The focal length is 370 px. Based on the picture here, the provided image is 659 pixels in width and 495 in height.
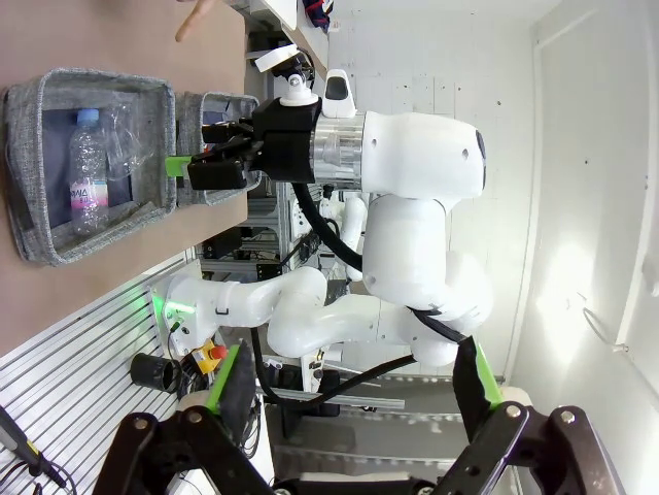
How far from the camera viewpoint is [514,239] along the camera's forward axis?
11.510 feet

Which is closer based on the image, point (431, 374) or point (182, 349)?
point (182, 349)

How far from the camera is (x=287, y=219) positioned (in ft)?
6.397

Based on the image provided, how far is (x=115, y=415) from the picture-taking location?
0.682 meters

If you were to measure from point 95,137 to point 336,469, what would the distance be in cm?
335.6

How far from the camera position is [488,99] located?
3.140 m

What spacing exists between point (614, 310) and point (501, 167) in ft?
6.255

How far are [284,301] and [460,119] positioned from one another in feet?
10.127

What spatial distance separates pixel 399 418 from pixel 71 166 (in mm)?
3808

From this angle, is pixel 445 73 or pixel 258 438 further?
pixel 445 73

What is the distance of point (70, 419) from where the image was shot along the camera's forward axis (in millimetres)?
542

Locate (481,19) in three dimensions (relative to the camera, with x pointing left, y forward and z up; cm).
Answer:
(-141.2, 288.4, 224.3)

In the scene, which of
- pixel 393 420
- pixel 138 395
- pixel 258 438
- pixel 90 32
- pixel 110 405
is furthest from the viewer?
pixel 393 420

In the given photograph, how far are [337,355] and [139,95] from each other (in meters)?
2.360

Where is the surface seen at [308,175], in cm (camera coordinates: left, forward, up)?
(2.6, 37.7, 8.0)

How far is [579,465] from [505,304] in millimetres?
4109

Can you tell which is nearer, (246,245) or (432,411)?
(246,245)

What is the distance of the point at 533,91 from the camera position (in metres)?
3.007

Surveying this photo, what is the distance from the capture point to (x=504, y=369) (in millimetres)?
3968

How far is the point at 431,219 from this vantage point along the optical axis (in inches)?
15.72

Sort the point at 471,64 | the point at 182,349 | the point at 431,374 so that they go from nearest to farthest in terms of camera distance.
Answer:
the point at 182,349
the point at 471,64
the point at 431,374

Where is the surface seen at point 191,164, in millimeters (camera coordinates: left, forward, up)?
(152, 369, 94)

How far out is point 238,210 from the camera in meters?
0.999
